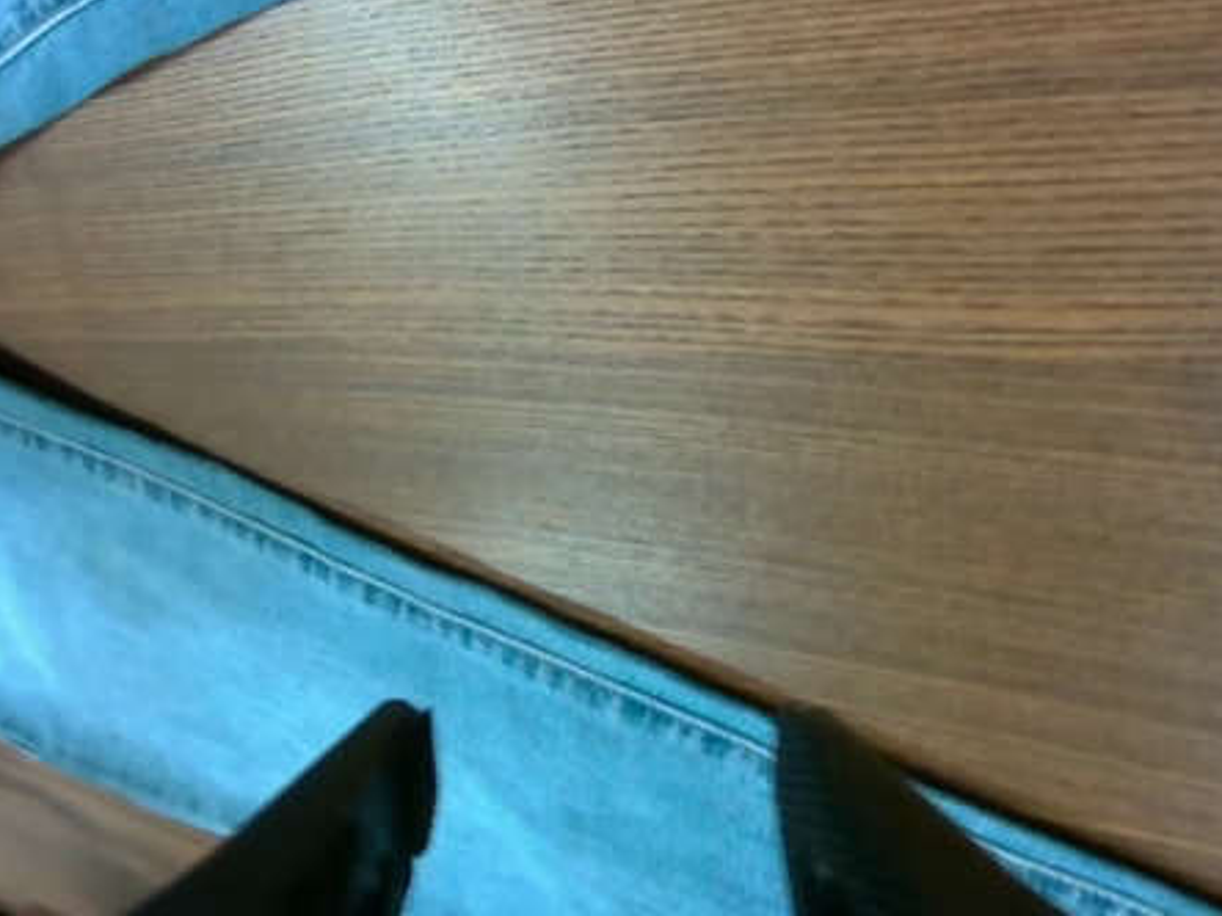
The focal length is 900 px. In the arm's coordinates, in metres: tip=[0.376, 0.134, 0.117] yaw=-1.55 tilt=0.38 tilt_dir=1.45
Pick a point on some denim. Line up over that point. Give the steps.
Denim: pixel (9, 572)
Spot straight below the gripper: (813, 379)
Gap right in the picture: about -0.325 m
Gap up in the picture: about -0.131 m
Picture right, in the arm's axes = (cos(yaw), sin(yaw)) = (cos(-1.55), sin(-1.55)) = (0.021, -1.000)
Picture up, in the arm's axes = (-sin(yaw), cos(yaw)) = (1.000, 0.021)
Move = gap right * picture right + gap up * picture up = -0.325 * (0.021, -1.000) + (-0.131) * (1.000, 0.021) = (-0.138, 0.322) m
New position = tip + move = (0.376, 0.134) + (-0.138, 0.322) = (0.238, 0.456) m
Distance to move = sqrt((-0.138)^2 + 0.322^2) = 0.350 m
Lined up before the move (within 0.02 m)? 0.350 >= 0.02, so no
